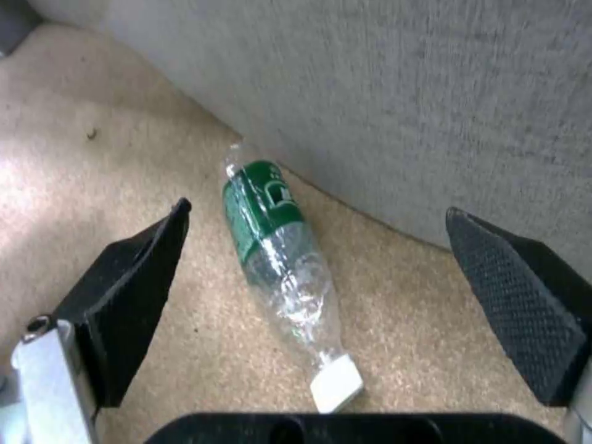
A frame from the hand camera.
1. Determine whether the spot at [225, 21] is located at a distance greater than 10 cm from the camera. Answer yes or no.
yes
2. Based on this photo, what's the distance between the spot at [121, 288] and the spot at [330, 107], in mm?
about 135 mm
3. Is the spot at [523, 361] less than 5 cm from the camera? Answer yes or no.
no
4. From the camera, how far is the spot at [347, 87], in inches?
about 6.1 in
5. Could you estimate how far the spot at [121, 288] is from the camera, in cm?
about 7.9 cm
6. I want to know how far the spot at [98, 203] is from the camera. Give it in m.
about 0.355 m
